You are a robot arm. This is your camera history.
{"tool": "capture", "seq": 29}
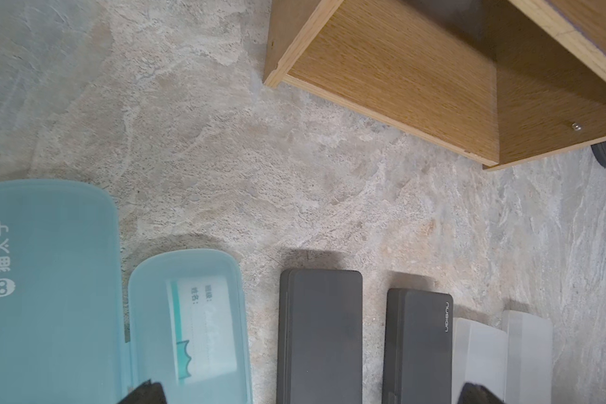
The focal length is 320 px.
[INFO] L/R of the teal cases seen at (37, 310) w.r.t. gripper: Left.
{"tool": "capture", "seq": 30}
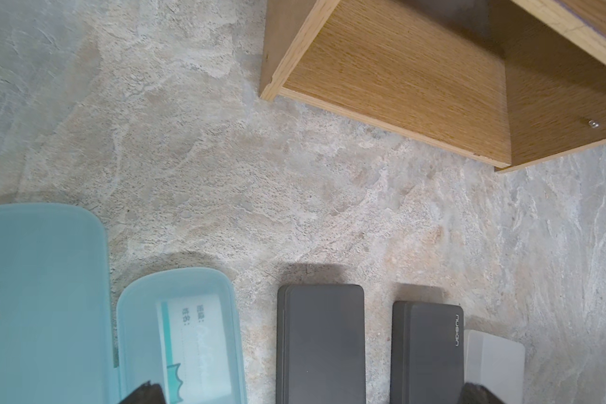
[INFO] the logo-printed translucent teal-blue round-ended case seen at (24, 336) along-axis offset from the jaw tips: 6.3 centimeters.
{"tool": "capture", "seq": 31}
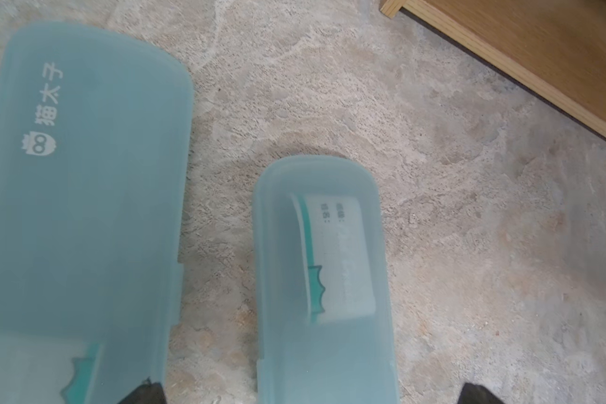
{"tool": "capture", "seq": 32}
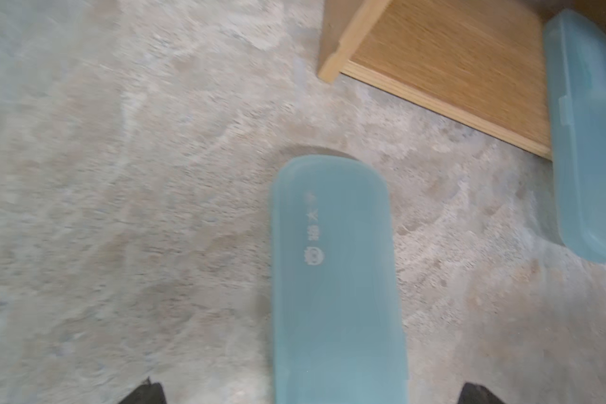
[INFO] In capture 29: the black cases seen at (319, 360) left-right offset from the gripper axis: 0.4 centimeters to the right.
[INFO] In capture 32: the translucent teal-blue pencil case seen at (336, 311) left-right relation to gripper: Right.
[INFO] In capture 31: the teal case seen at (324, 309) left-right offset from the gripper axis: 0.5 centimeters to the right.
